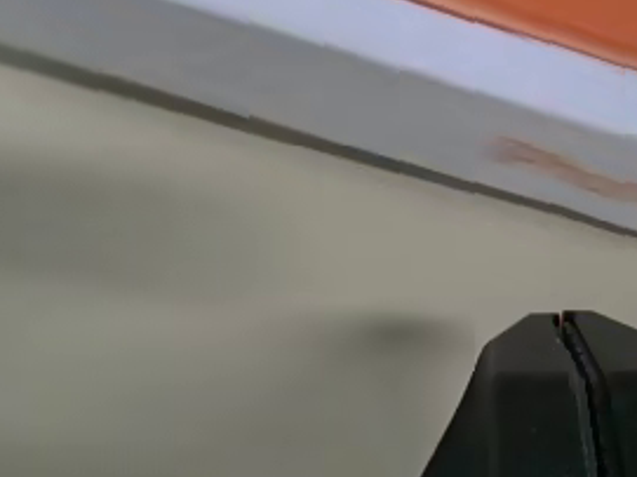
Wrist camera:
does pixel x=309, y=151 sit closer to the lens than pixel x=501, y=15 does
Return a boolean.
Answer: false
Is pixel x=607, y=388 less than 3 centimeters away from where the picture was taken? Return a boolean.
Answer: false
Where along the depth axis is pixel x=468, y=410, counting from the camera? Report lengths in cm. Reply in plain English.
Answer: The camera's distance to pixel x=468, y=410 comes out to 7.6 centimeters.
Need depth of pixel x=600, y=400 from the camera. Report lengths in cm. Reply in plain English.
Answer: From where the picture was taken, pixel x=600, y=400 is about 7.1 centimeters away.
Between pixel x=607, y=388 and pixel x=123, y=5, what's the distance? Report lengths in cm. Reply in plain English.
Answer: The segment joining pixel x=607, y=388 and pixel x=123, y=5 has a length of 6.5 centimeters.
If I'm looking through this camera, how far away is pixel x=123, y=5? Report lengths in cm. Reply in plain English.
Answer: Judging by eye, pixel x=123, y=5 is 10.3 centimeters from the camera.
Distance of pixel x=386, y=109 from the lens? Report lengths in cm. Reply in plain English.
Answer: Judging by eye, pixel x=386, y=109 is 11.0 centimeters from the camera.
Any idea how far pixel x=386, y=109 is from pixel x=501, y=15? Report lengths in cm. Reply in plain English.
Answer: The real-world distance between pixel x=386, y=109 and pixel x=501, y=15 is approximately 1.7 centimeters.
